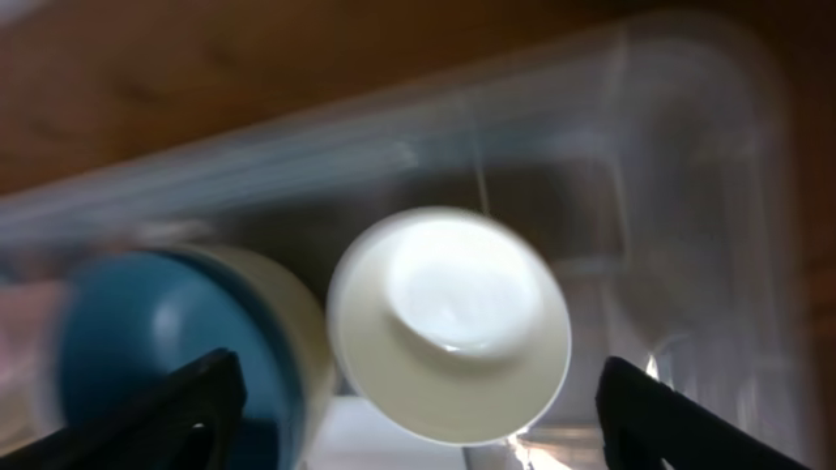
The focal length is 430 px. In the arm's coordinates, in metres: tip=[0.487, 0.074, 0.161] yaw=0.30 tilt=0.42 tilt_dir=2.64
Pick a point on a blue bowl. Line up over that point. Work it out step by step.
Blue bowl: at (152, 313)
Spot straight below the gripper: (498, 258)
Offset right in the image ≈ -0.227 m
Offset up in the image ≈ -0.046 m
Image right, in the arm's axes = (cos(yaw), sin(yaw)) = (cos(0.30), sin(0.30)) = (0.955, 0.296)
Image up, in the arm's axes = (-sin(yaw), cos(yaw)) = (-0.296, 0.955)
Move = offset right * image right + offset up * image up = -0.227 * (0.955, 0.296) + (-0.046) * (-0.296, 0.955) = (-0.203, -0.111) m
New position = tip + move = (0.487, 0.074) + (-0.203, -0.111) = (0.284, -0.037) m
Distance to move = sqrt((-0.203)^2 + (-0.111)^2) = 0.231 m
Lined up before the move (within 0.02 m)? 0.231 >= 0.02, so no
